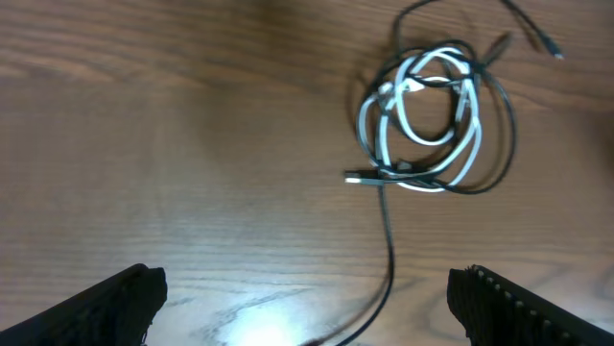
Estimate the distance from the camera to point (130, 327). (in m)
~0.083 metres
From the camera, how far is point (158, 192) in m?
~0.259 metres
Figure out the depth difference between point (23, 235) and the closer point (116, 325)
(in m)
~0.158 metres
What distance separates point (106, 274) from point (158, 192) in m?
~0.077 metres
